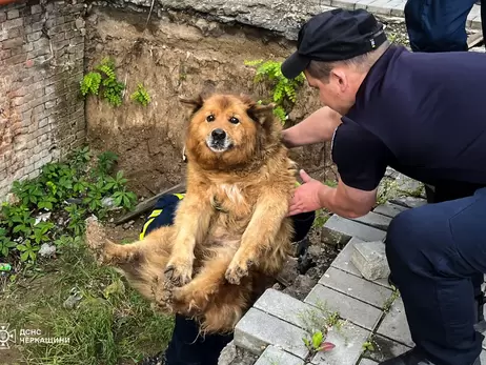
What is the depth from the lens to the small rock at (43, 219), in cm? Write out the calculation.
Edge pixels: (33, 224), (51, 212)
Real size across the line of sight ~ 25.7 cm
Size in the image = sqrt((51 - 33)**2 + (224 - 212)**2) = 22 px
Focal length ~ 530 px
Distance = focal length * real size / size in the image = 530 * 25.7 / 22 = 619.1 cm
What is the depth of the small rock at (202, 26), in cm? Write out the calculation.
Edge pixels: (196, 19), (208, 30)
Real size across the line of sight ~ 19.0 cm
Size in the image = sqrt((208 - 196)**2 + (30 - 19)**2) = 16 px
Distance = focal length * real size / size in the image = 530 * 19.0 / 16 = 629.4 cm
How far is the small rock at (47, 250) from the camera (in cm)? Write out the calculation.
Edge pixels: (38, 250), (56, 250)
Real size across the line of sight ~ 19.6 cm
Size in the image = 56 - 38 = 18 px
Distance = focal length * real size / size in the image = 530 * 19.6 / 18 = 577.1 cm
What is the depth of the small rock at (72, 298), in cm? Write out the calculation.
Edge pixels: (79, 290), (67, 308)
Real size across the line of sight ~ 20.0 cm
Size in the image = sqrt((79 - 67)**2 + (308 - 290)**2) = 22 px
Distance = focal length * real size / size in the image = 530 * 20.0 / 22 = 481.8 cm
